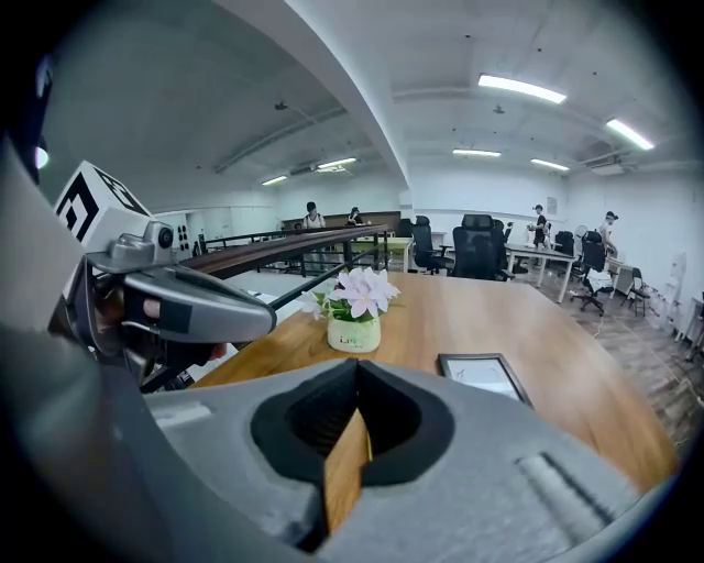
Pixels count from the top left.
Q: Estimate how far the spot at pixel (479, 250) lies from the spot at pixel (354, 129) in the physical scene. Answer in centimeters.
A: About 376 centimeters.
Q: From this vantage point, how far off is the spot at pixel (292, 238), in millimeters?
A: About 651 millimeters.
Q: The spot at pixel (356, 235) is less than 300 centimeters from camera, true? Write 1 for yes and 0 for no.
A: 1
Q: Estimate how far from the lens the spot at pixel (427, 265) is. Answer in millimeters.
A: About 2589 millimeters.
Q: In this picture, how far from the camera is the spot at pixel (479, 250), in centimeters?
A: About 155 centimeters.
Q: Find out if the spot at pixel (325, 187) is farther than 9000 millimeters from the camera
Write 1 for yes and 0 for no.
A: 0
